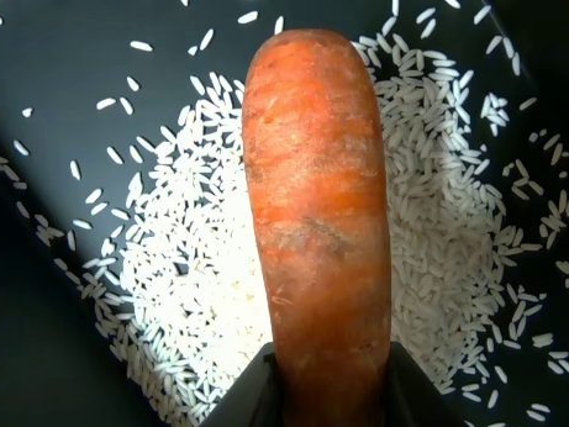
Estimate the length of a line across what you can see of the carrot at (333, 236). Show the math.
Actual size ≈ 2.6 cm
Opposite edges: (257, 244), (387, 232)
Size in the image = √((387 - 257)² + (244 - 232)²) = 131 px
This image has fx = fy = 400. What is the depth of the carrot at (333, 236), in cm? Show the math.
Depth = focal length · actual size / size in the image = 400 · 2.6 / 131 = 7.9 cm
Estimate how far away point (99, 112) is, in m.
0.13
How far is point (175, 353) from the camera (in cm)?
14.0
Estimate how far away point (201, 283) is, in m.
0.14
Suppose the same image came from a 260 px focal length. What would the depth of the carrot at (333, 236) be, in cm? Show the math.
Depth = focal length · actual size / size in the image = 260 · 2.6 / 131 = 5.2 cm
